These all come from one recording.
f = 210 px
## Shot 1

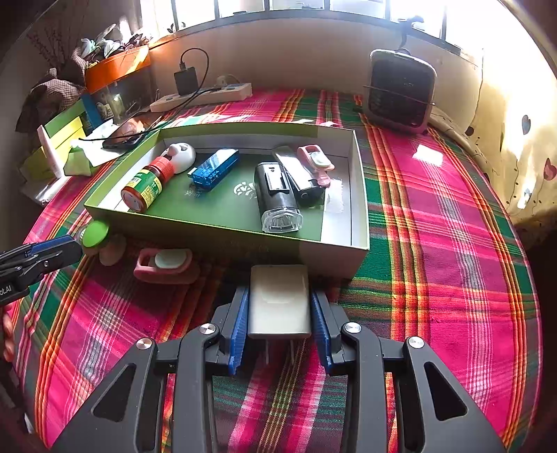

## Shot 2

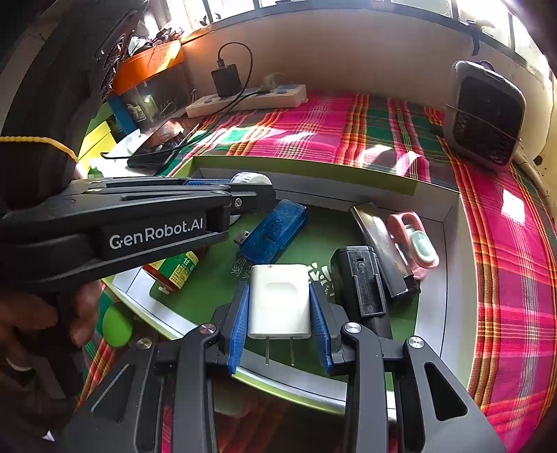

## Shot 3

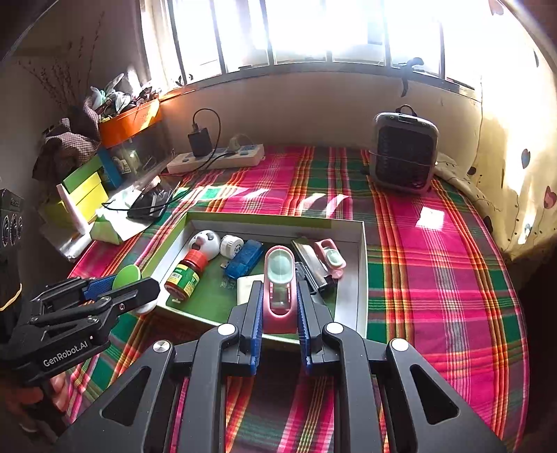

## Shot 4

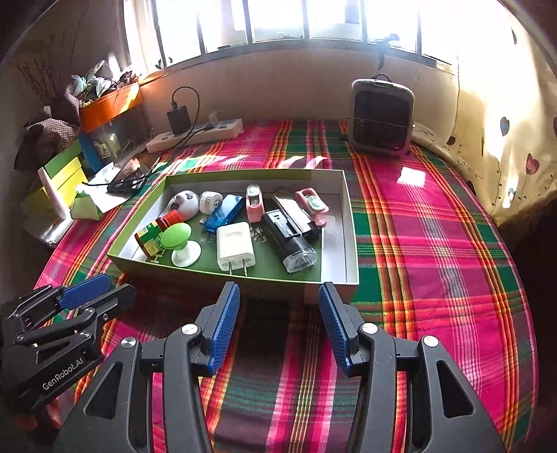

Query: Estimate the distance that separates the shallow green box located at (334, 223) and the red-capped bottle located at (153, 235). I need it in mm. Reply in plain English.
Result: Around 193 mm, point to point.
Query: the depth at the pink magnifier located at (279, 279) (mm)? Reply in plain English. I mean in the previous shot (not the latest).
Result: Approximately 115 mm.
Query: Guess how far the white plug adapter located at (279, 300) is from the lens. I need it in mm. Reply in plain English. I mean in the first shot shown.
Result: The camera is 106 mm from the white plug adapter located at (279, 300).
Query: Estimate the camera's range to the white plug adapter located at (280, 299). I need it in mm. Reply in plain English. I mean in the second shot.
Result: Somewhere near 106 mm.
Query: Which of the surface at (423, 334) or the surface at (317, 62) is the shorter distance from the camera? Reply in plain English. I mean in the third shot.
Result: It looks like the surface at (423, 334) is nearer.
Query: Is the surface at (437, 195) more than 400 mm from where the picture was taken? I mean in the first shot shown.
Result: No.
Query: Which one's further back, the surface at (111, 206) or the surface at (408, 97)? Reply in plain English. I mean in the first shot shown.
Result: The surface at (408, 97) is more distant.
